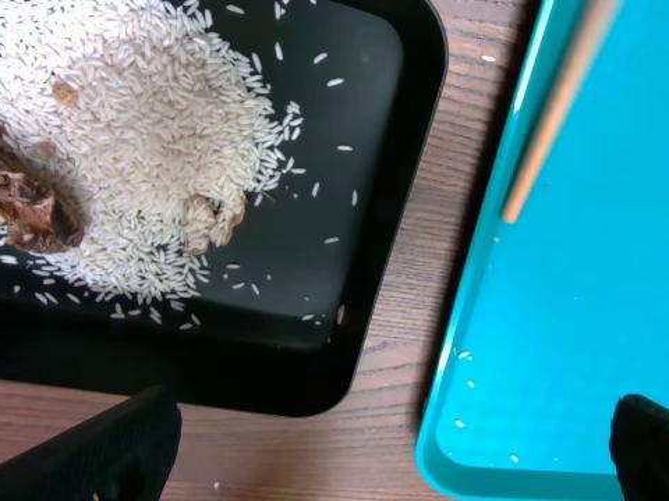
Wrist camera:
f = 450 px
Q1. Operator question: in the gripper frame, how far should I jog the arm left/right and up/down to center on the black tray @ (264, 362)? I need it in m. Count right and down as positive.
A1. -0.068, 0.082

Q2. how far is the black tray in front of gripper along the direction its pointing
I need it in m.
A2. 0.113

